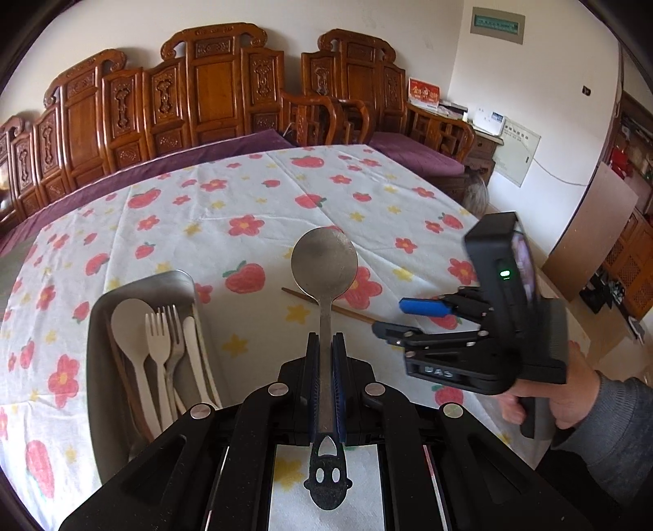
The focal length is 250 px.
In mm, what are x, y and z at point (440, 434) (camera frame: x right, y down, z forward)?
(35, 48, 61)

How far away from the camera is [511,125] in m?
1.109

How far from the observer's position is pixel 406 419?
64 mm

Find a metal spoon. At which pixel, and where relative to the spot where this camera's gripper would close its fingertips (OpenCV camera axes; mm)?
(324, 265), offset (-1, -42, 16)

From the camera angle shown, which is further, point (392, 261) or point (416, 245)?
point (416, 245)

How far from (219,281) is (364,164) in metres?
0.470

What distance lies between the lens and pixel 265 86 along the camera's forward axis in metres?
0.935

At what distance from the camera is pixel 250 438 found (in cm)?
5.6

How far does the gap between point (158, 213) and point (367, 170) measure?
0.458 metres

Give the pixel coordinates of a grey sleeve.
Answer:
(612, 433)

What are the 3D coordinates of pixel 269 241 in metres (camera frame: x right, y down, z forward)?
(-0.076, -0.050, 0.334)

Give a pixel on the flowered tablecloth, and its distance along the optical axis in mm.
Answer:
[245, 196], 415 mm

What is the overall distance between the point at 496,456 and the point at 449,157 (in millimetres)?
1457

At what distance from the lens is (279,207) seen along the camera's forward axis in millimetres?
396

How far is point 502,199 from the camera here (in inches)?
56.21

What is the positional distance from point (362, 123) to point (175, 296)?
2.742 ft

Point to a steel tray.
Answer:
(98, 310)

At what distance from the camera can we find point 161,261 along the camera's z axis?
0.949ft

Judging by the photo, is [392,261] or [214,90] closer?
[392,261]

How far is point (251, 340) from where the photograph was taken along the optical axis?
0.761 ft

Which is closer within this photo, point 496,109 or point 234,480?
point 234,480
